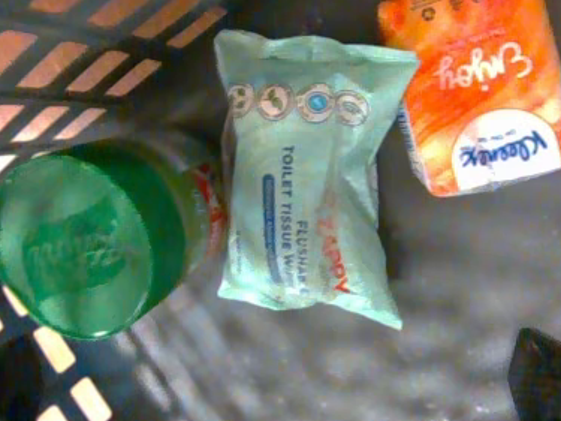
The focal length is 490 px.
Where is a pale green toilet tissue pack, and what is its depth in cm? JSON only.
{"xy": [316, 89], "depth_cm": 18.0}
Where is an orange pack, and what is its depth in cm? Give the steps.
Pixel: (489, 128)
Edges: (406, 96), (558, 57)
Size in the image = √((558 - 406)² + (96 - 57)²) = 157 px
True size ≈ 5.5 cm
Depth = focal length · true size / size in the image = 490 · 5.5 / 157 = 17.2 cm
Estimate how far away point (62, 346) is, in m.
0.26
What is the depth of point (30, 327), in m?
0.26
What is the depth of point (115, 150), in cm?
17.5
